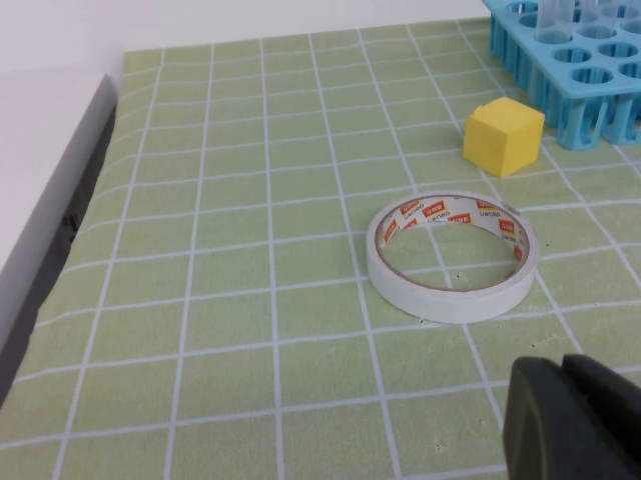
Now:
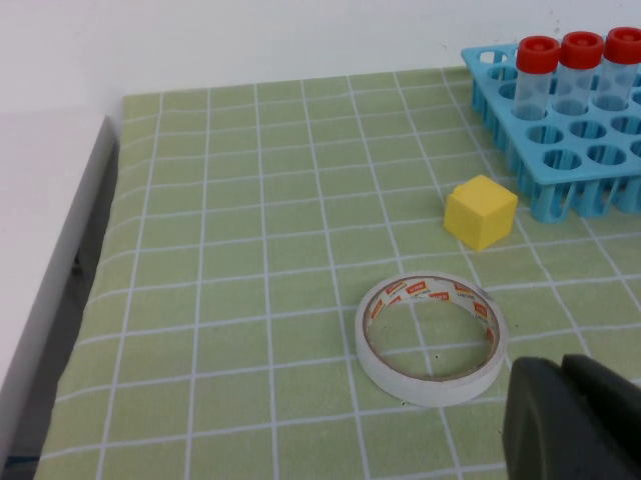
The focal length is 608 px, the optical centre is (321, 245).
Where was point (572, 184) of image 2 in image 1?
[603, 102]
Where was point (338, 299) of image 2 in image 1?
[347, 225]
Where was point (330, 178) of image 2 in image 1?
[339, 117]
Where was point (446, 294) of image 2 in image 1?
[467, 216]
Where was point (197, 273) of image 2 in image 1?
[195, 204]
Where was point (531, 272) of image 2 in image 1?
[561, 195]
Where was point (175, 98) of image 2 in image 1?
[178, 53]
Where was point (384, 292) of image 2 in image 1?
[398, 211]
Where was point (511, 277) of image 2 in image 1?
[539, 200]
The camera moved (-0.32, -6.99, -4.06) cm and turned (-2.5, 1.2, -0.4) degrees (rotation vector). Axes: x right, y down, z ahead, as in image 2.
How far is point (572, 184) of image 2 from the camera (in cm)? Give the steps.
Same point in image 1: (603, 102)
Lens distortion: small
Corrected for the turn = (603, 102) rotated by (2.5, -1.2, 0.4) degrees = (592, 77)
Shift in y = 77 − 184 = -107 px
Pixels from centre = 77 − 245 = -168 px
Depth = (focal length × move down − pixels from centre × move ahead) / shift = (608 × (-6.99) − (-168) × (-4.06)) / (-107) = (-4249.92 − 682.08) / (-107) = -4932 / (-107) = 46.1 cm
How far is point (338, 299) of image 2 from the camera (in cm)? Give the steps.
Same point in image 1: (347, 225)
Lens distortion: small
Corrected for the turn = (347, 225) rotated by (2.5, -1.2, 0.4) degrees = (335, 199)
Shift in y = 199 − 299 = -100 px
Pixels from centre = 199 − 245 = -46 px
Depth = (focal length × move down − pixels from centre × move ahead) / shift = (608 × (-6.99) − (-46) × (-4.06)) / (-100) = (-4249.92 − 186.76) / (-100) = -4436.68 / (-100) = 44.4 cm
